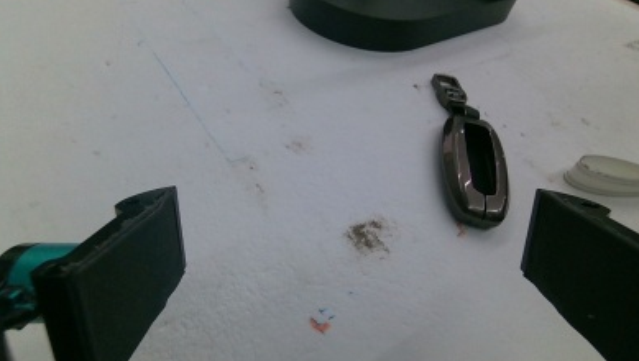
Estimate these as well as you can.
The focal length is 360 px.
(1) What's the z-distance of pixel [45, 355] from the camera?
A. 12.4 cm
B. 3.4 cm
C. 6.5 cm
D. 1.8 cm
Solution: A.
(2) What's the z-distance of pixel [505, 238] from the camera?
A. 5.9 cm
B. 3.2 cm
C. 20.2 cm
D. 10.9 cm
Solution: C.
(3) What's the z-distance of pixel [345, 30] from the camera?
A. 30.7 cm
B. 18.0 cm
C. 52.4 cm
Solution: A.
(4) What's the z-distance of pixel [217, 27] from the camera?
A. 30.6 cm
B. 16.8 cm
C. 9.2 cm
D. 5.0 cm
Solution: A.
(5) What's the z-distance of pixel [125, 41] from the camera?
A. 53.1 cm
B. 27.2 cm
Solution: B.
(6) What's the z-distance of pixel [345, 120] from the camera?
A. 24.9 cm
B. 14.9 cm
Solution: A.
